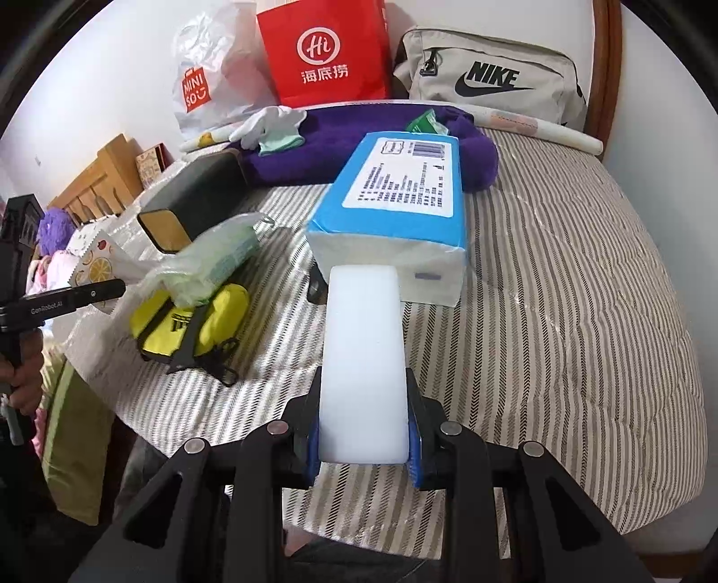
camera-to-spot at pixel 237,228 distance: 19.8 centimeters.
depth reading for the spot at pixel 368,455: 8.1 centimeters.
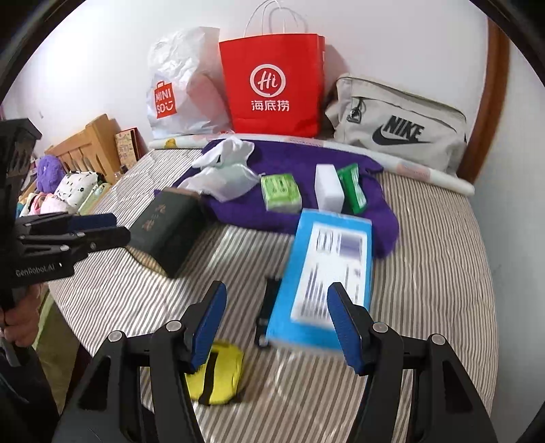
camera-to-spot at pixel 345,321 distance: 8.7 centimeters.
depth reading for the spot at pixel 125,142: 71.6 centimeters.
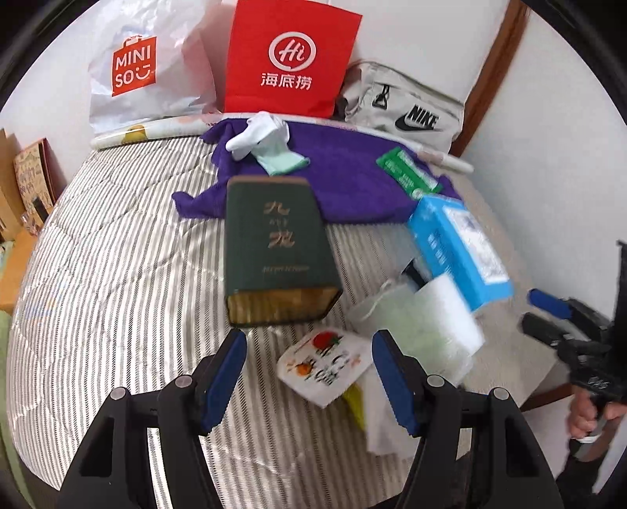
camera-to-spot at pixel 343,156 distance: 37.7 centimeters.
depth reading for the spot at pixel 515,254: 39.6 centimeters.
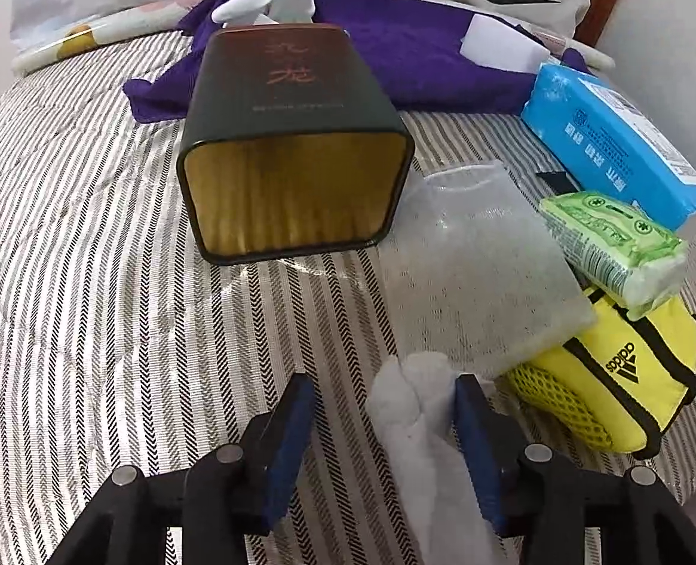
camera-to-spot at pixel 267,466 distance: 7.3 centimeters.
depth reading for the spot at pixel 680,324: 12.8 centimeters.
